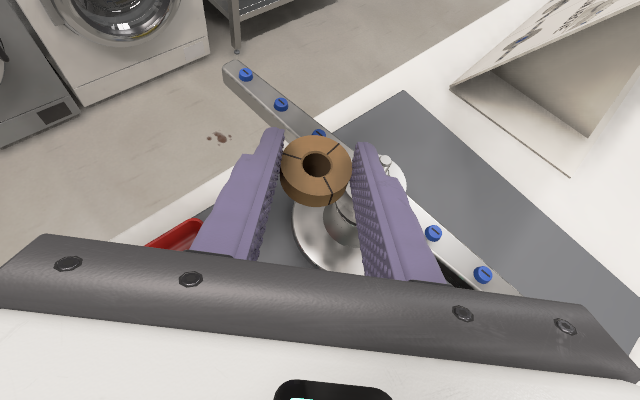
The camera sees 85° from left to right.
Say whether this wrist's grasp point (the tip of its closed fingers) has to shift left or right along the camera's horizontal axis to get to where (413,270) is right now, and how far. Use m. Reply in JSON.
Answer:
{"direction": "right", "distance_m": 0.029}

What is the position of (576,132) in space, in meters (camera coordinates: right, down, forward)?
(0.349, -0.092, 0.472)

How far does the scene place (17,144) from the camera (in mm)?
1320

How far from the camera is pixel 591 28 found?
1.304 ft

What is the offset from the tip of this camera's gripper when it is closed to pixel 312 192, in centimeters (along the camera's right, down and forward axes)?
(-0.3, 2.3, -1.5)

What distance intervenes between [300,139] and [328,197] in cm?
4.0

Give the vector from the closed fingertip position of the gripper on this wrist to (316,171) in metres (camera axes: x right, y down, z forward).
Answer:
(-0.001, 0.009, 0.016)

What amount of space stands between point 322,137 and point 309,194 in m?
0.041

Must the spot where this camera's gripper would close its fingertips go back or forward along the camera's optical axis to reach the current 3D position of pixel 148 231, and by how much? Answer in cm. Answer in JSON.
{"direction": "forward", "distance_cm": 12.0}

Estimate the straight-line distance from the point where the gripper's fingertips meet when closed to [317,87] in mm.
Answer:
1571

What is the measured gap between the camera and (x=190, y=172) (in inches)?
54.01

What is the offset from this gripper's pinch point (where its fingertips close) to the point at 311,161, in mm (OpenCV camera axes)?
(-4, 4, 6)

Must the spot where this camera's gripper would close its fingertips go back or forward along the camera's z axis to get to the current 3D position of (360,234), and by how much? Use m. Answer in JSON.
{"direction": "back", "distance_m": 0.053}

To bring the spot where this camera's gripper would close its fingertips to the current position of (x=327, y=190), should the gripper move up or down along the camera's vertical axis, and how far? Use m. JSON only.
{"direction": "down", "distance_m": 0.022}

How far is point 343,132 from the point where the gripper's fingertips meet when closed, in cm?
20.3

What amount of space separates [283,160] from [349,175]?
0.128 feet

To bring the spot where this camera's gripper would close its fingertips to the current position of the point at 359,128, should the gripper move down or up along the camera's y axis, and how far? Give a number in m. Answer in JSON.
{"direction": "up", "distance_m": 0.057}

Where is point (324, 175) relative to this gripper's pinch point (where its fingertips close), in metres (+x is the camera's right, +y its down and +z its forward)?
(0.004, 0.012, 0.013)

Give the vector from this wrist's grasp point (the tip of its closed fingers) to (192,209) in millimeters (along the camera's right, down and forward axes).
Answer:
(-125, 37, 136)

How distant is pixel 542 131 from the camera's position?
464 mm
